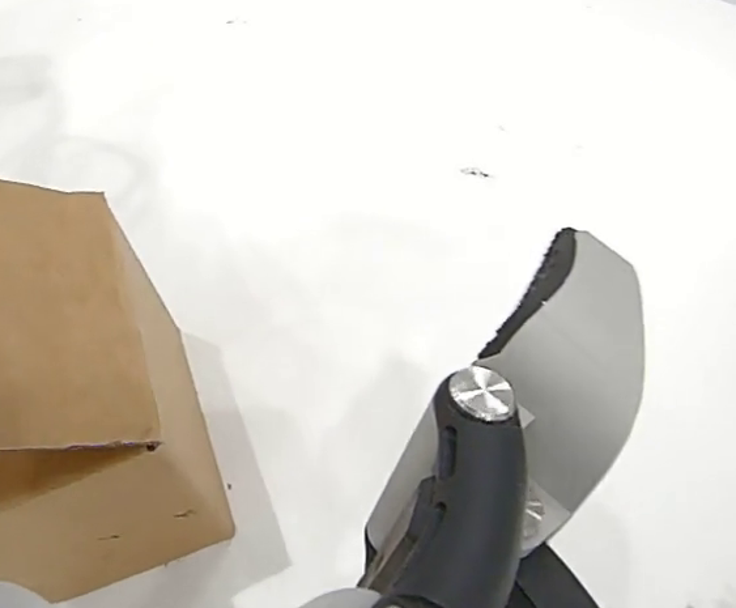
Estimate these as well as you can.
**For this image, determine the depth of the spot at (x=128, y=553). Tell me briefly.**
The spot at (x=128, y=553) has a depth from the camera of 7.1 inches.

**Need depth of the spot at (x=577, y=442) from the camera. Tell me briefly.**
Along the camera's viewing axis, the spot at (x=577, y=442) is 3.4 inches out.

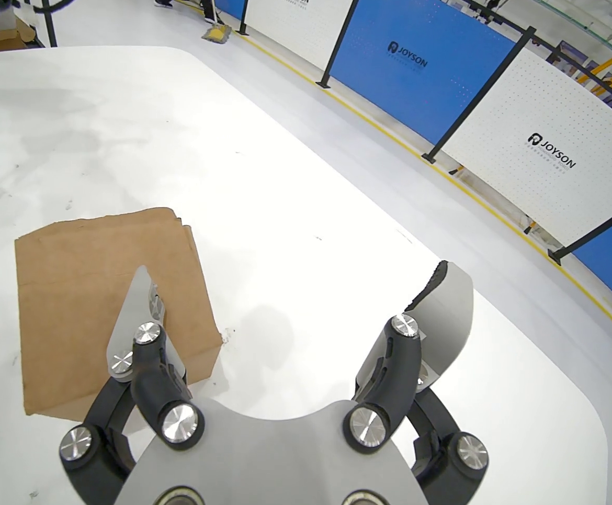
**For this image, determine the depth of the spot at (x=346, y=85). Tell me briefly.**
The spot at (x=346, y=85) has a depth from the camera of 101.7 inches.

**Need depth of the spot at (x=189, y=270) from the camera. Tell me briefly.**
Along the camera's viewing axis, the spot at (x=189, y=270) is 5.2 inches out.

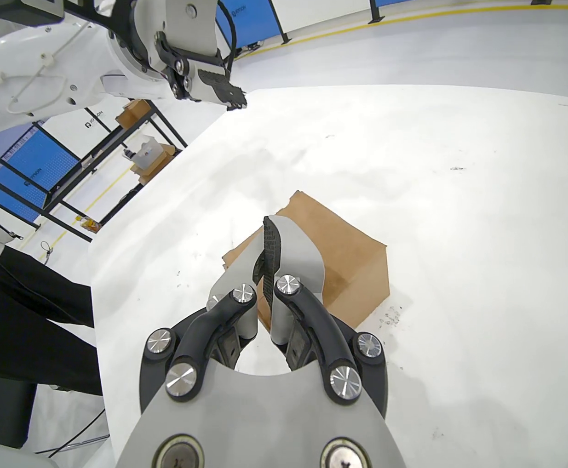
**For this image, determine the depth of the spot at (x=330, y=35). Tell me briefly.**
The spot at (x=330, y=35) has a depth from the camera of 93.3 inches.

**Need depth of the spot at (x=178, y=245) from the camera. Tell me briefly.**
Along the camera's viewing axis, the spot at (x=178, y=245) is 13.2 inches out.

